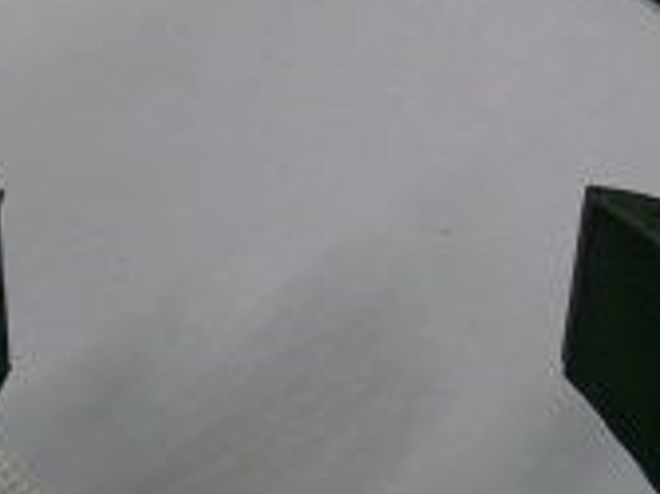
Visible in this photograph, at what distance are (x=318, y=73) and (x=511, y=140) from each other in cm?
3.5

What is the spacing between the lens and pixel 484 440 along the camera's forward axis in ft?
0.417

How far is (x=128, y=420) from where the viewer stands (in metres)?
0.121

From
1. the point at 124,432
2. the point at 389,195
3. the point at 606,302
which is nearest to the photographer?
the point at 606,302

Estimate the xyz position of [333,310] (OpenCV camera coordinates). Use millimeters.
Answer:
(0, 9, 132)

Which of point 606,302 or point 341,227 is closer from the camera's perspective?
point 606,302

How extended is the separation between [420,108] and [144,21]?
0.052 metres

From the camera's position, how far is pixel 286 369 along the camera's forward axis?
5.01 inches

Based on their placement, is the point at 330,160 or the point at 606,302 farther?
the point at 330,160

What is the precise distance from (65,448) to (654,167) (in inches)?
4.13

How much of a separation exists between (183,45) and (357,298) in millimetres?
55

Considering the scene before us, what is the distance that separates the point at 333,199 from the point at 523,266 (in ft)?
0.103

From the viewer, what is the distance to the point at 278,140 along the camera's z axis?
144 mm

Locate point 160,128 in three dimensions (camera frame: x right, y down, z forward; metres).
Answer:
(-0.029, -0.020, 0.141)

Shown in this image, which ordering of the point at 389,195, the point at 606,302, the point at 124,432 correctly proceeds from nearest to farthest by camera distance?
the point at 606,302 → the point at 124,432 → the point at 389,195

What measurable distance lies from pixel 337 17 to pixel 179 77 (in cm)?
3.2

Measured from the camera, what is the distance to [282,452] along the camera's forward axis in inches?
4.82

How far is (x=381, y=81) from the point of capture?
15.2cm

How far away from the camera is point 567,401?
0.131 meters

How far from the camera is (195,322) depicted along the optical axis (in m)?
0.128

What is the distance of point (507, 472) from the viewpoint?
126 millimetres

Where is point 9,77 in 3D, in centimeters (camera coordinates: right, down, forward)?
(-5.6, -2.9, 14.2)
